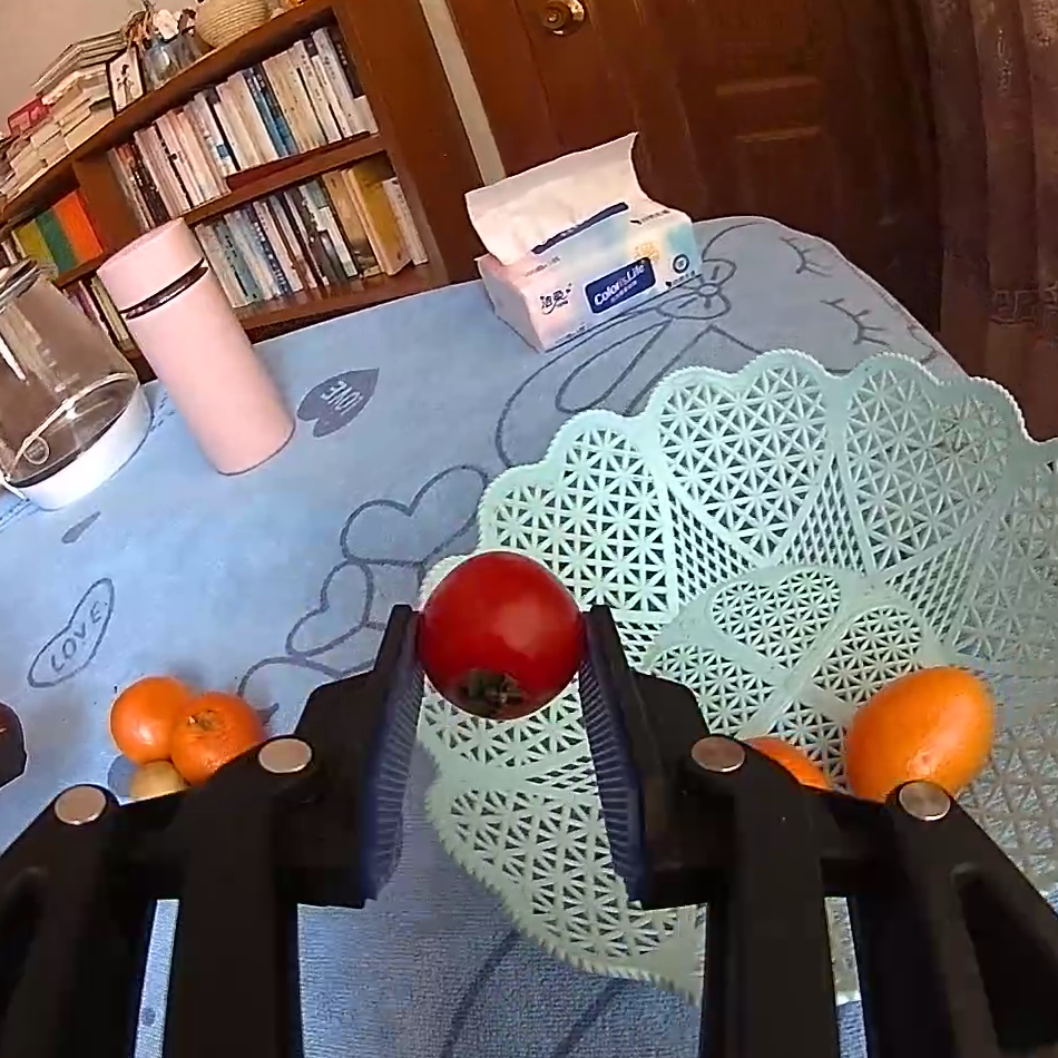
To get the mint-green lattice basket at x=790, y=537 more centred, should the arm rotate the camera a bit left?
No

For a person standing where the camera is and facing the same way, which hand, right or left, is farther from the mint-green lattice basket at x=790, y=537?
Left

